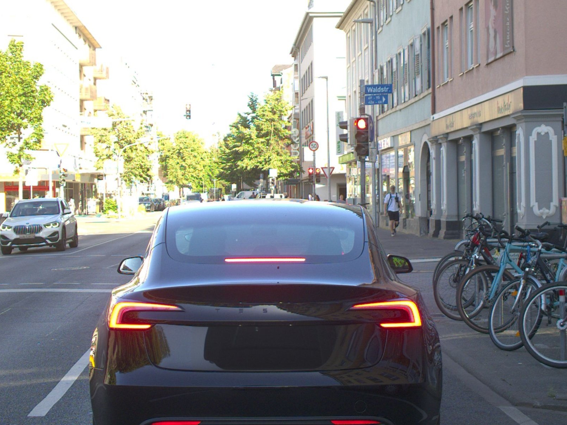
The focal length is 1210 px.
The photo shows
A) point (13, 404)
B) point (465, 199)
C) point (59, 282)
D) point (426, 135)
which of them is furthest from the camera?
point (426, 135)

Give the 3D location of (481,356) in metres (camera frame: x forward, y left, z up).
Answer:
(11.13, -1.81, -1.30)

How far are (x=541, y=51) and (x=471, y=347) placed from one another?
55.4 feet

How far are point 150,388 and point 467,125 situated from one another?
30340 millimetres

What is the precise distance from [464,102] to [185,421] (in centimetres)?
3134

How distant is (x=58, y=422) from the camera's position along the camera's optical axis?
820cm

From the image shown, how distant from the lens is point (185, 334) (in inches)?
226

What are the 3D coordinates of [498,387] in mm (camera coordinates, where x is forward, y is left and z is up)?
(9561, -1687, -1369)

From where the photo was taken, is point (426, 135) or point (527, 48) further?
point (426, 135)

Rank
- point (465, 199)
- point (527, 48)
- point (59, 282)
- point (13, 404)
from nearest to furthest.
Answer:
point (13, 404) < point (59, 282) < point (527, 48) < point (465, 199)

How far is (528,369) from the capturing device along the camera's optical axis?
10.2m

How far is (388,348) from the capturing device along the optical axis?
18.6ft

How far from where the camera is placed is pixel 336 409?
5711mm

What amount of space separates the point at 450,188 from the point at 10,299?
23.6 m

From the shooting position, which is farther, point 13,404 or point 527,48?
point 527,48

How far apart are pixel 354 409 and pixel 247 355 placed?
0.56m

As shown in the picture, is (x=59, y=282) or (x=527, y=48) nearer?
(x=59, y=282)

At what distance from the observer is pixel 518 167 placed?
3017 centimetres

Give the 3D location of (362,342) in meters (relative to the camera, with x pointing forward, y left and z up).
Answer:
(5.78, -0.38, -0.61)

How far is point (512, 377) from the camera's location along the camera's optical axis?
9.91 m

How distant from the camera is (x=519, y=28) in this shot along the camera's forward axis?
2880 cm

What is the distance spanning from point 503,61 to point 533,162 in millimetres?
4143

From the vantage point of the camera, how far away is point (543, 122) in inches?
1074
